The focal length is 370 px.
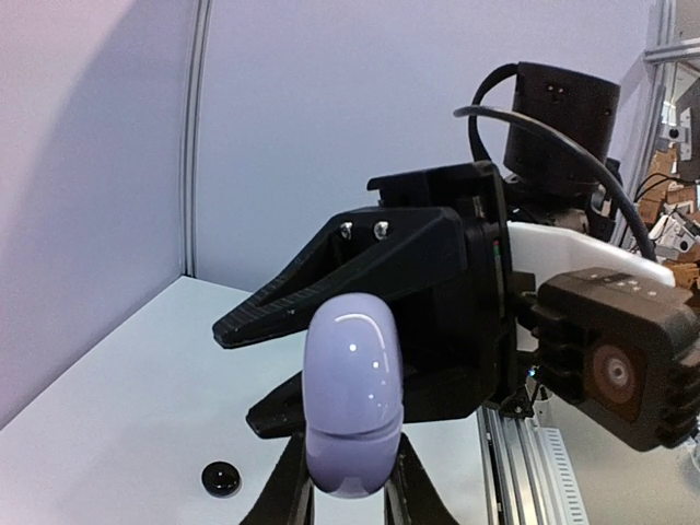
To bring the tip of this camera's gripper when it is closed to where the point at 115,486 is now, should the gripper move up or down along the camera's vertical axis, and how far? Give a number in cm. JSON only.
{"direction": "down", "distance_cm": 23.9}

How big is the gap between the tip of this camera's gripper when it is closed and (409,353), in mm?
58

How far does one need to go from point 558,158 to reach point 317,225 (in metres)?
0.707

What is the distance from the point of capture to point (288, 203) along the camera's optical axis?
828mm

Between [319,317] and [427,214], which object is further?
[427,214]

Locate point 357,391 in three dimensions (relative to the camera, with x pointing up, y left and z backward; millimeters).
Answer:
(-25, -2, -67)

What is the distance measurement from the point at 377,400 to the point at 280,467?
0.029m

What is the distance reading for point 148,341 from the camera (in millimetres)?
624

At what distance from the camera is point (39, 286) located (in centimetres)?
44.2

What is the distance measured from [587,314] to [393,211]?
0.074 metres

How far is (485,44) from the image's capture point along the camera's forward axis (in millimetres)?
629

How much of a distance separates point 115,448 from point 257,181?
0.620 metres

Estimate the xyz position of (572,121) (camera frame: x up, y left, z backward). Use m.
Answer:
(0.061, -0.101, -0.139)

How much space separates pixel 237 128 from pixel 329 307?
805 mm

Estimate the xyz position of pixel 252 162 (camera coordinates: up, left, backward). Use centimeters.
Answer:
(21.4, 21.5, -80.7)

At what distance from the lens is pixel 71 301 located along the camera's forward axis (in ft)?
1.709

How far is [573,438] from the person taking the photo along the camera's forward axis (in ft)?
1.730

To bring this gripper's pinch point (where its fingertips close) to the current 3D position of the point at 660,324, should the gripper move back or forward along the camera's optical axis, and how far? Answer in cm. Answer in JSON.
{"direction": "back", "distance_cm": 3.6}

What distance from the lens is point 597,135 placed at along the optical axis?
139 millimetres

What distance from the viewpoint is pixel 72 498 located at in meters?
0.307

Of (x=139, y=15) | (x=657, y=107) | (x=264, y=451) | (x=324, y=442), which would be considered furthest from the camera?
(x=657, y=107)

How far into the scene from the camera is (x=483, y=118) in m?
0.686

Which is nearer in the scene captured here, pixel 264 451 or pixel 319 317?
pixel 319 317

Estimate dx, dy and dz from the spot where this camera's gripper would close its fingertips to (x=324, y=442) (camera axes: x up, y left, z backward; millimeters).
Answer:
(16, 5, 25)

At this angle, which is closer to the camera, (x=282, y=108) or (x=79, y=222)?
(x=79, y=222)

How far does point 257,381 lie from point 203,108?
613 millimetres

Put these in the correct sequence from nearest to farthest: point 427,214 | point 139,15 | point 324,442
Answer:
point 324,442
point 427,214
point 139,15
